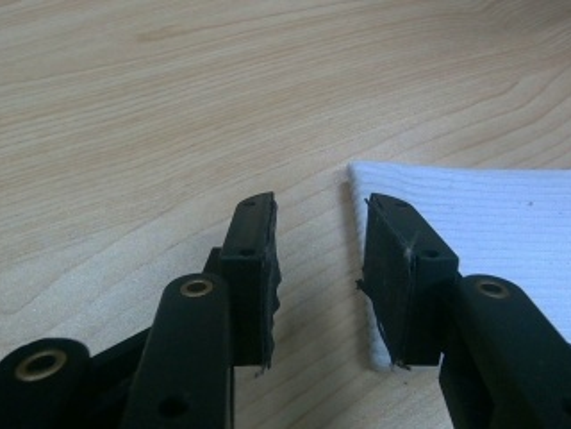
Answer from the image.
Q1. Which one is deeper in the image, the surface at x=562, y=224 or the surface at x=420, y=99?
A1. the surface at x=420, y=99

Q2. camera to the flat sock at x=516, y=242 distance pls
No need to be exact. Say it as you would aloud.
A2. thirteen centimetres

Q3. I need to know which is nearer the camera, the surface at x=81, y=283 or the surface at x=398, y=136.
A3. the surface at x=81, y=283

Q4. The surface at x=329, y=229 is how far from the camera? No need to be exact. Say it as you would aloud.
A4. fourteen centimetres

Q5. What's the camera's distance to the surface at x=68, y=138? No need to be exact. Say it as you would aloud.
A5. fifteen centimetres

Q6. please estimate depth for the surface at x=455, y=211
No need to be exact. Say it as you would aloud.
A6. fourteen centimetres

